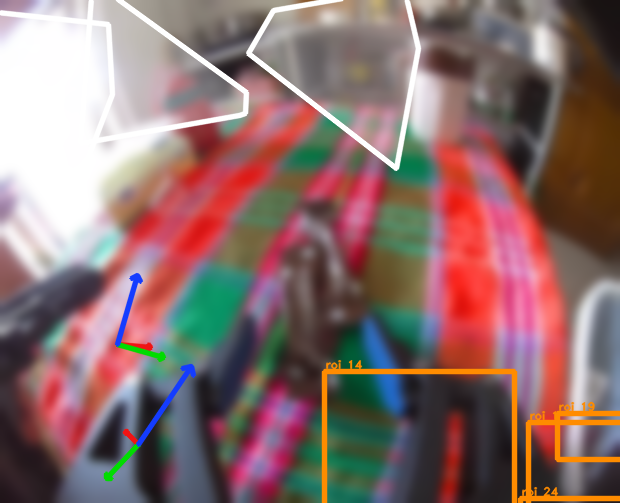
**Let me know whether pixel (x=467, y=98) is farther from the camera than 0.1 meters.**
Yep.

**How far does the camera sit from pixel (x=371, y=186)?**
0.194 meters.

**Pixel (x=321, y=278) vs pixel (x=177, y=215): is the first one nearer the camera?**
Yep.

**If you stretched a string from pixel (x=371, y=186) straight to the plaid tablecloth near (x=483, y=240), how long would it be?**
0.104 meters.

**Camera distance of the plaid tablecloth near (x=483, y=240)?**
0.144 meters.

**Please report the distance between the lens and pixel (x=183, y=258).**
0.173 meters.

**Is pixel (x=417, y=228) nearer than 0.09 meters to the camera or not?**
Nope.

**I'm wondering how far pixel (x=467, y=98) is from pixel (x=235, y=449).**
0.377 meters.

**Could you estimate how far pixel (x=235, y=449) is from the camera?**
0.088 meters.

